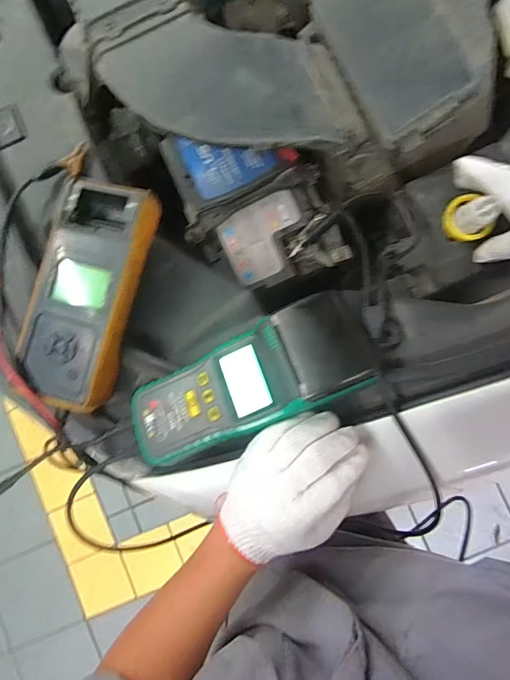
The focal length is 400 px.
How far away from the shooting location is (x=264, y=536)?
34.7 centimetres

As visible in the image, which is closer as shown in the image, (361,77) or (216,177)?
(361,77)

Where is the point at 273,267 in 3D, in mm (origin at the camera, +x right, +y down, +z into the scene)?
(25, -99, 542)

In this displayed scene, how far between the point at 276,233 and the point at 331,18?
0.855 ft

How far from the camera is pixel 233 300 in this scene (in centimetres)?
46.2

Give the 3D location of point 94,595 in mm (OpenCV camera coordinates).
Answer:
(-586, 930, 1444)

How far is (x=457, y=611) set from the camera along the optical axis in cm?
26.6

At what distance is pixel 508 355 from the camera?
0.373 metres

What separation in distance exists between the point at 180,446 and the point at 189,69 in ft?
1.418

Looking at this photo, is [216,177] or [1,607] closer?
[216,177]

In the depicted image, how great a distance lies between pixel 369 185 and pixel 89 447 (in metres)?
0.506

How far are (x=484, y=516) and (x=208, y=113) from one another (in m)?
1.521

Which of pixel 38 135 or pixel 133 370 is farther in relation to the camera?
pixel 38 135

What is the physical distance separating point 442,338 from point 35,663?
6.795ft

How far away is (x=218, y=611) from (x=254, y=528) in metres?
0.086

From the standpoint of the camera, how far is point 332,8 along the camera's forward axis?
0.475 meters

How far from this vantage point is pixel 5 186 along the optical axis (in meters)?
0.506

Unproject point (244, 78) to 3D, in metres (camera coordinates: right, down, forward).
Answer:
(-0.012, -0.306, 0.465)

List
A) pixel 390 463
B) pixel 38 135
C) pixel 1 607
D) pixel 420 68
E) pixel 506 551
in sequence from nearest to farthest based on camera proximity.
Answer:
pixel 390 463
pixel 420 68
pixel 38 135
pixel 506 551
pixel 1 607

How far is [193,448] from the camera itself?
14.59 inches

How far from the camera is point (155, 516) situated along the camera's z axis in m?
1.533

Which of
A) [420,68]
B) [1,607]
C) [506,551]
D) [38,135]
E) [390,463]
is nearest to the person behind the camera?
[390,463]

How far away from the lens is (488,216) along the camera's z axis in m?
0.434
